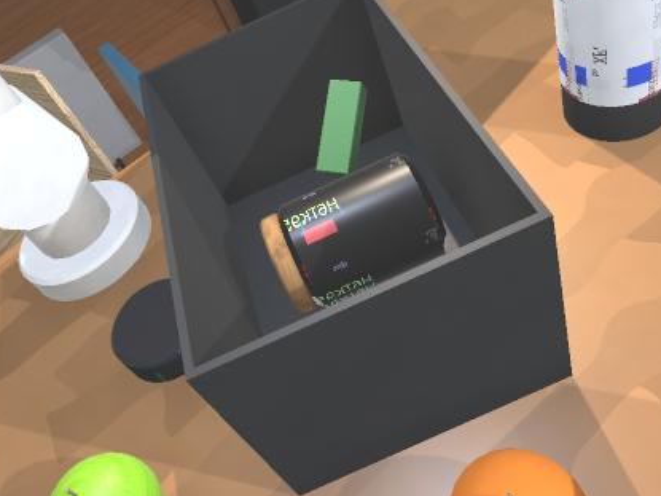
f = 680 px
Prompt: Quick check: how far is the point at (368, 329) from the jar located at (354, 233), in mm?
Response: 141 mm

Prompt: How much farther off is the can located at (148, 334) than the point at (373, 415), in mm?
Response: 129 mm

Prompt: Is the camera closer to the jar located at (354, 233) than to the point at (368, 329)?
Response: no

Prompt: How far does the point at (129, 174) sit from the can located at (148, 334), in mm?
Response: 261 mm

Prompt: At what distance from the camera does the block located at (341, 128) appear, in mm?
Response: 528 mm

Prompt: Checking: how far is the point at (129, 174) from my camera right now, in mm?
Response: 750 mm

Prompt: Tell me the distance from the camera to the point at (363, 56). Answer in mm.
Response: 587 mm

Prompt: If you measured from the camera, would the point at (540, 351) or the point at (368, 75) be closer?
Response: the point at (540, 351)

